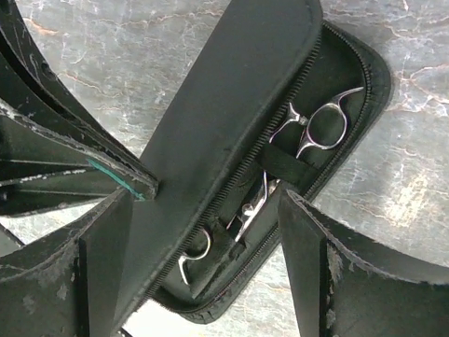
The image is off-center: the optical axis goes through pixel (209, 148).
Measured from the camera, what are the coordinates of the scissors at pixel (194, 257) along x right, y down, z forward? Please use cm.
-1.1, 7.4, 24.7
